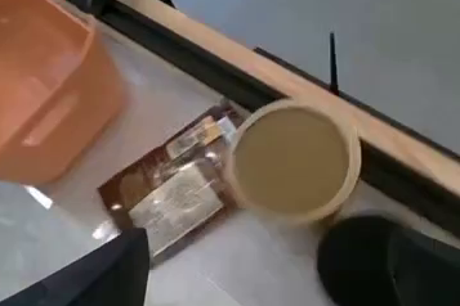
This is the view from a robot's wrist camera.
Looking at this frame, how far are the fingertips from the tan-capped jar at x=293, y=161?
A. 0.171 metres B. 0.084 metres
B.
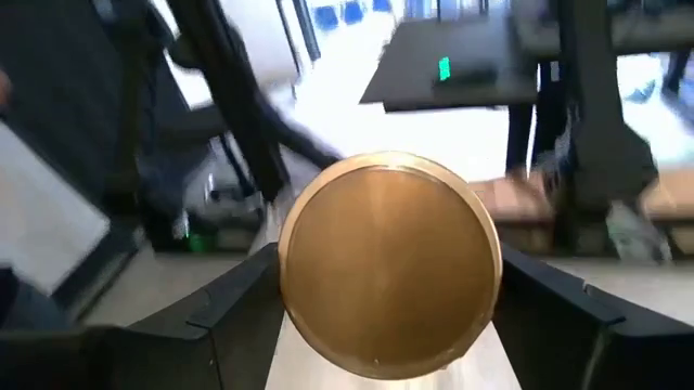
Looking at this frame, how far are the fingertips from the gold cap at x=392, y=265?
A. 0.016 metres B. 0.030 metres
A.
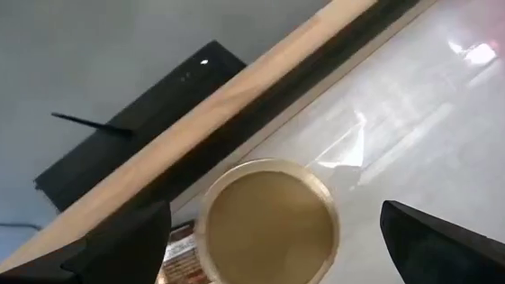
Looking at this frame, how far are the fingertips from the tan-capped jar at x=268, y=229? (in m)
0.013 metres.
